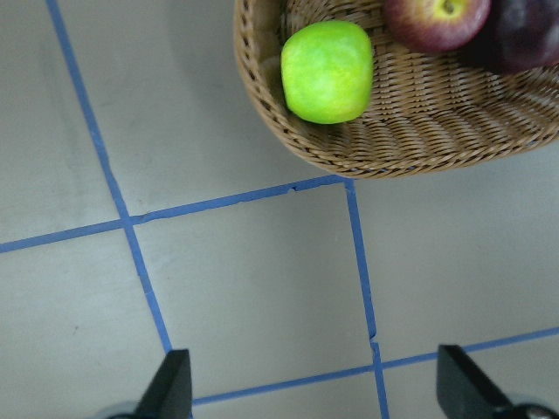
State whether the red apple near (431,26) appears left or right of the gripper.
a) left
b) right
b

The red apple near (431,26) - up or down from the gripper's centerline in the wrist image?
a) down
b) up
b

What's the z-distance of the red apple near (431,26) from the camera?
a) 31 cm
b) 74 cm
c) 115 cm
d) 48 cm
a

